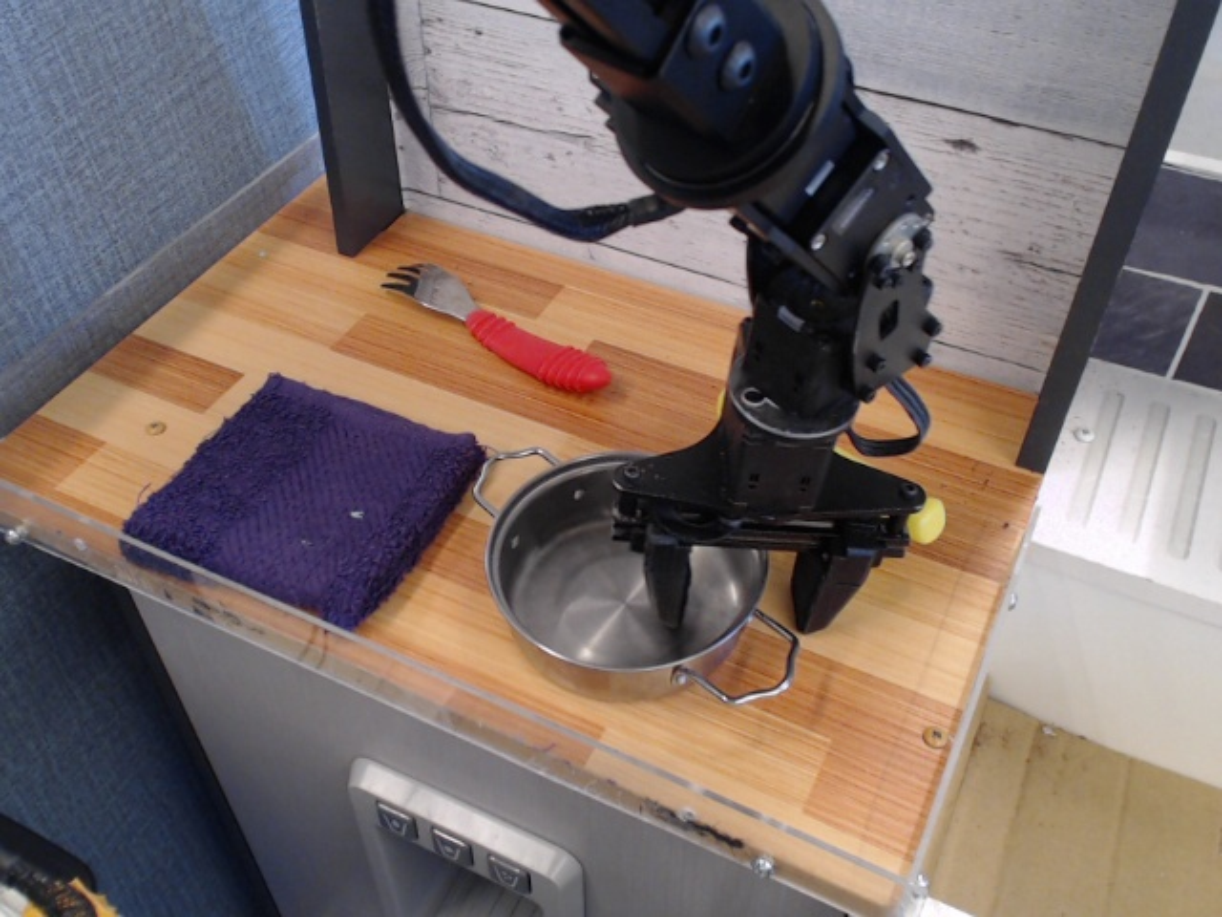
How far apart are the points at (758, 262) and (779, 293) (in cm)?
1.1
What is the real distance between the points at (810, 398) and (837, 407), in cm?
1.7
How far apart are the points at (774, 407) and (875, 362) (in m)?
0.035
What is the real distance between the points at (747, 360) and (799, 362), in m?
0.022
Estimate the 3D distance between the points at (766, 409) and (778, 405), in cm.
0.4
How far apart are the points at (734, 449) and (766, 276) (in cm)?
6.2
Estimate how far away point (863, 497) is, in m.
0.384
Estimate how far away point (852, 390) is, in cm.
33.3
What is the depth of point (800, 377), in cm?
33.1
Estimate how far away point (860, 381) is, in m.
0.324
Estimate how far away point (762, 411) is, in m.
0.343
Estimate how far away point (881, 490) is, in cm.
38.7
